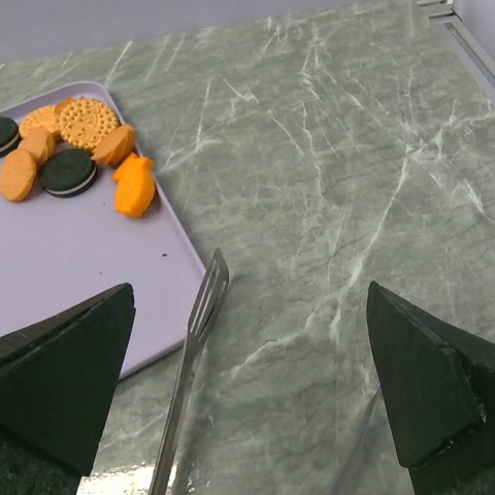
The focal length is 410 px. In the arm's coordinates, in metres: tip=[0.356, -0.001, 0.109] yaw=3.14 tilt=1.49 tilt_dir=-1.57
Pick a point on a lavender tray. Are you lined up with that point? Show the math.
Lavender tray: at (7, 265)
Spot straight below the gripper: (273, 379)
Gap right in the image ≈ -0.192 m
Gap up in the image ≈ 0.085 m
Image right, in the arm's axes = (cos(yaw), sin(yaw)) = (cos(3.14), sin(3.14)) = (-1.000, 0.002)
Image up, in the arm's axes = (-sin(yaw), cos(yaw)) = (-0.002, -1.000)
Move = gap right × image right + gap up × image up = -0.192 × (-1.000, 0.002) + 0.085 × (-0.002, -1.000) = (0.192, -0.085) m
Target = tip + move = (0.356, -0.001) + (0.192, -0.085) = (0.548, -0.086) m
Length of the move = √(0.192² + (-0.085)²) = 0.210 m
Lined up (within 0.02 m)? 0.210 ≥ 0.02, so no
